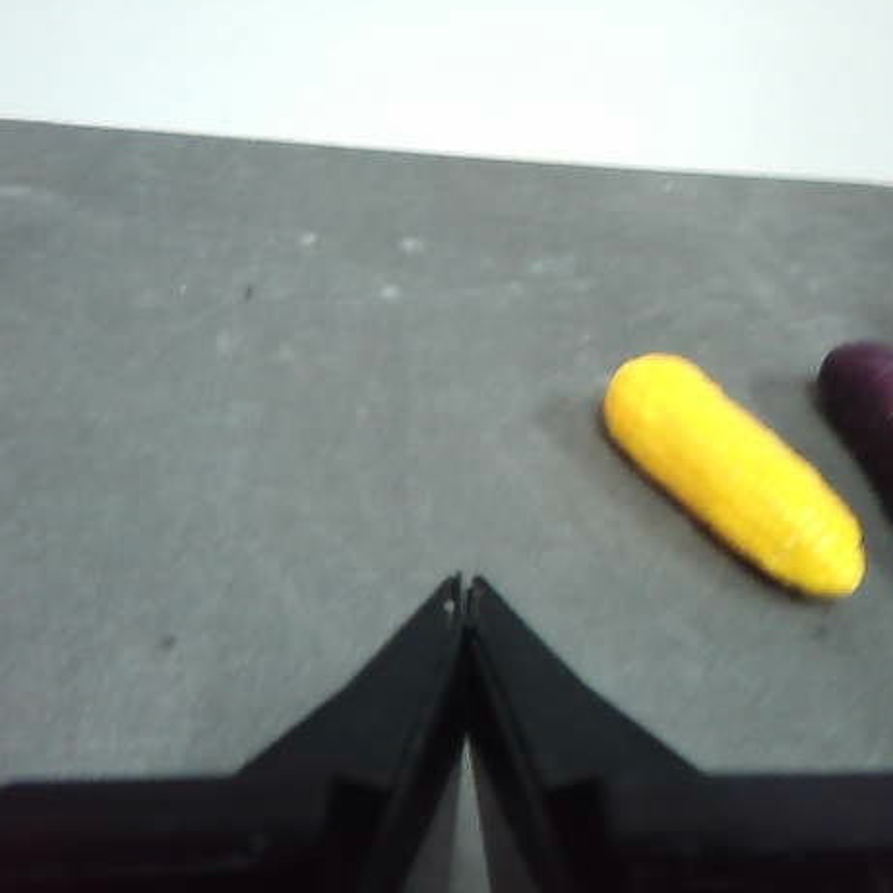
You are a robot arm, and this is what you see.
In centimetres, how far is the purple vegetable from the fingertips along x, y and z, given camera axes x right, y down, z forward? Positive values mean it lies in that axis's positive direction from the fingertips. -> (18.4, -3.8, 25.6)
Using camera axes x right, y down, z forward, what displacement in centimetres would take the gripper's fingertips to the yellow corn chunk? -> (8.9, -2.3, 21.1)
